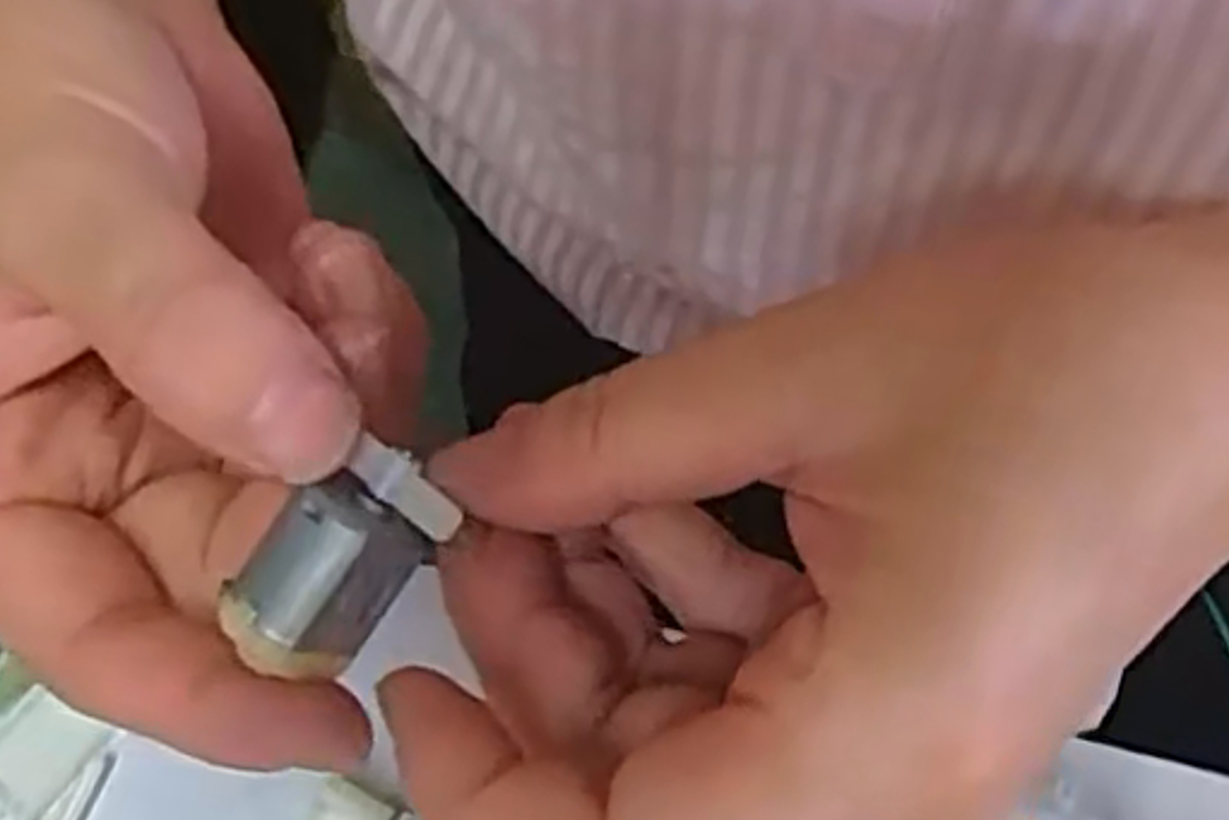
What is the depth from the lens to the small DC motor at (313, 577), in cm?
20.0
